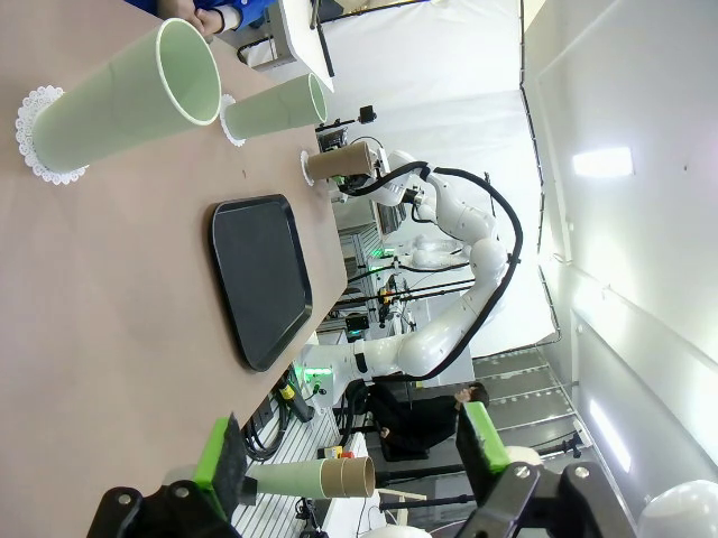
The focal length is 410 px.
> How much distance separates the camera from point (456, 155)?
350.6 centimetres
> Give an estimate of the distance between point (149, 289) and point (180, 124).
21.4 centimetres
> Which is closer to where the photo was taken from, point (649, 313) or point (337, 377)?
Point (337, 377)
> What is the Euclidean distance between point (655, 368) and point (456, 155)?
253.3 centimetres
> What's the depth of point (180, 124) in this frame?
24.7 centimetres
